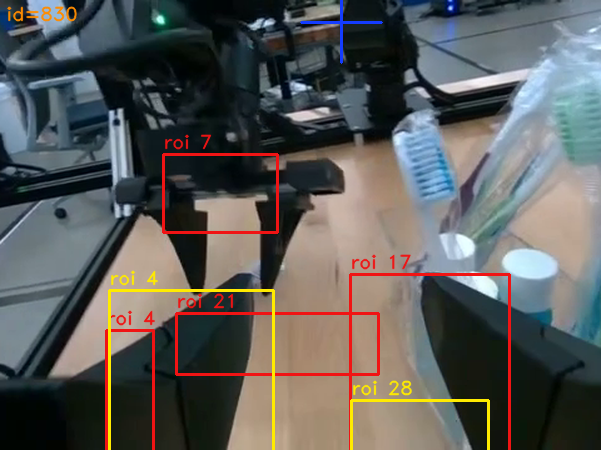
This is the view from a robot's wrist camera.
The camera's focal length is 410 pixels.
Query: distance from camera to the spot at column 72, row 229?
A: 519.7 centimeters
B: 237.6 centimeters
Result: B: 237.6 centimeters
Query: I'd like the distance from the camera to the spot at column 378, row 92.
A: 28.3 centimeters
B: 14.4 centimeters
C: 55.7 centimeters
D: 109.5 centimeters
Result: C: 55.7 centimeters
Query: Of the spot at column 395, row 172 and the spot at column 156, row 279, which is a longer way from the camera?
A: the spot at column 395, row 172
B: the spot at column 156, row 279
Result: A: the spot at column 395, row 172
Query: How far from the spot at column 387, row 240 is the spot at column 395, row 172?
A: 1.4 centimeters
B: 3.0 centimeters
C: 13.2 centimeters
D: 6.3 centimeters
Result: C: 13.2 centimeters
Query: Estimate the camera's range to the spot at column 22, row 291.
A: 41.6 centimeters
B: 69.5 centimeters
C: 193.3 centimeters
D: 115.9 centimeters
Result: C: 193.3 centimeters
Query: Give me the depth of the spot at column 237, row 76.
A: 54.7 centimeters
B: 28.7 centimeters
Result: B: 28.7 centimeters
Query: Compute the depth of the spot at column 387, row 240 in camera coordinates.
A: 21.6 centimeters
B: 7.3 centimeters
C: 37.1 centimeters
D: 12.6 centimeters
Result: C: 37.1 centimeters
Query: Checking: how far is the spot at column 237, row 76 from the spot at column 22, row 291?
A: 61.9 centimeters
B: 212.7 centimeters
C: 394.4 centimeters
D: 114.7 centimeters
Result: B: 212.7 centimeters
